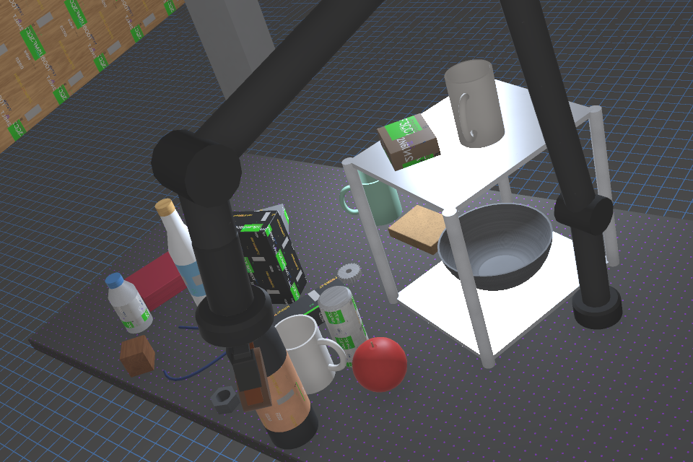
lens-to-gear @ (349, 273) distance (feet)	4.8
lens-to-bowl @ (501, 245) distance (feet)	4.6
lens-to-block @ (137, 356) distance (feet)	4.6
